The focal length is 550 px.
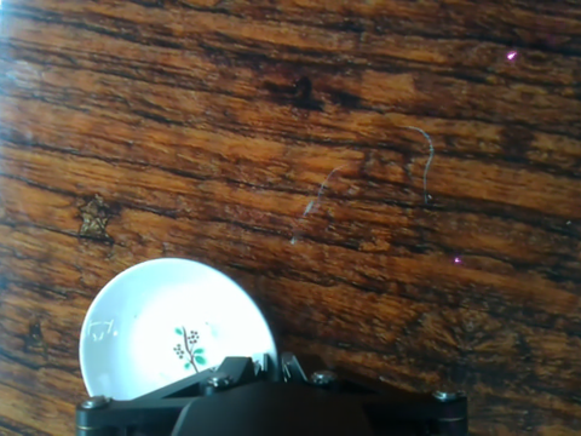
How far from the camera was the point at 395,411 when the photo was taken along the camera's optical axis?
12.3cm

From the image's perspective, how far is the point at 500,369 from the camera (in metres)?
0.268

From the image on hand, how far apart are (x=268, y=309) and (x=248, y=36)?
135 mm

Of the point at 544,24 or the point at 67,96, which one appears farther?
the point at 67,96

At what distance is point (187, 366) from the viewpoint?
0.792 ft

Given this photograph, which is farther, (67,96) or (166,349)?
(67,96)

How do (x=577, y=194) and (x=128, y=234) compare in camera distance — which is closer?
(x=577, y=194)

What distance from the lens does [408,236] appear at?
0.863ft

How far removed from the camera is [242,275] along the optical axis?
27.9 centimetres

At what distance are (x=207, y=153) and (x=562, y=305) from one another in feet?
0.604

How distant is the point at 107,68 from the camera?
27.1 cm

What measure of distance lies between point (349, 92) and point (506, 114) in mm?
71

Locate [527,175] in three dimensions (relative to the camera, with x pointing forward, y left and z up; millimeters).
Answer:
(252, -108, 20)

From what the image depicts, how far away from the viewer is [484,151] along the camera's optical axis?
0.253 metres

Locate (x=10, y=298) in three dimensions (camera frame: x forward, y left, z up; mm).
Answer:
(298, 153, -44)

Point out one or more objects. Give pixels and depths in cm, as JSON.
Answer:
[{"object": "plate", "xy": [165, 330], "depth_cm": 24.0}]

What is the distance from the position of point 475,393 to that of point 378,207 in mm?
103

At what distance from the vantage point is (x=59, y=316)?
0.295 meters
